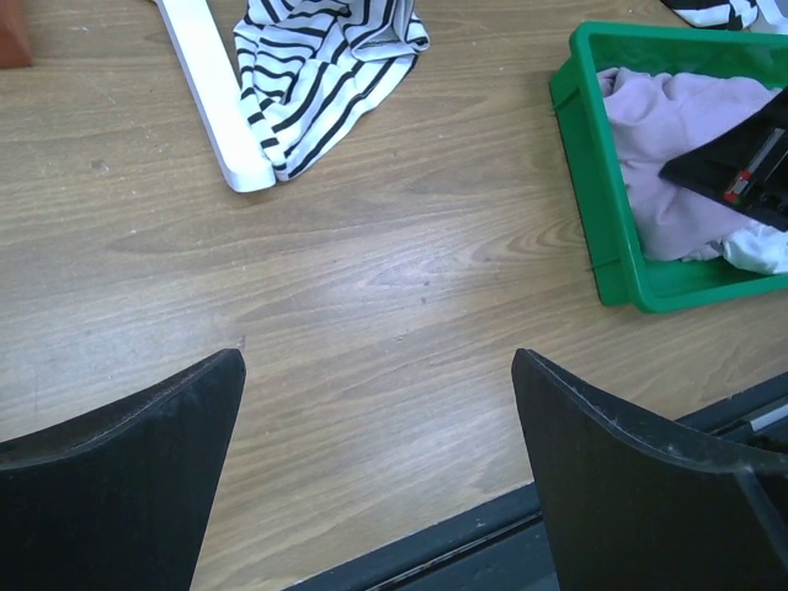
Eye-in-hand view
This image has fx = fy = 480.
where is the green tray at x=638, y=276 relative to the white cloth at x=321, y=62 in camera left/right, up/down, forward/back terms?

24.4 cm to the right; 16.6 cm down; 0.3 cm back.

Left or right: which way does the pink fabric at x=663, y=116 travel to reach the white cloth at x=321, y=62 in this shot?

Left.

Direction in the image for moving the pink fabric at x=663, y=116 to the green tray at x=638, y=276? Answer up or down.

Down.

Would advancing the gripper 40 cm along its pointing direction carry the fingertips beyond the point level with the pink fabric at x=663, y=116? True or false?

True.

